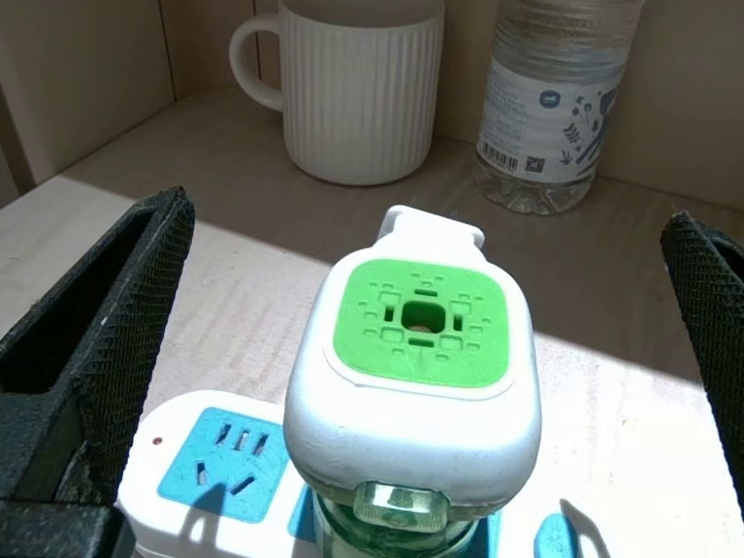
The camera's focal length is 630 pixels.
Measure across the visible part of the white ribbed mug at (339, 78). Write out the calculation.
Physical span ≈ 12.5 cm
Edge pixels: (231, 67), (435, 89)
Span in the image = √((435 - 231)² + (89 - 67)²) = 205 px
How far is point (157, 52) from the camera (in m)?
0.410
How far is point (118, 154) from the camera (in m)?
0.380
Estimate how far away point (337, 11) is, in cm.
37.1
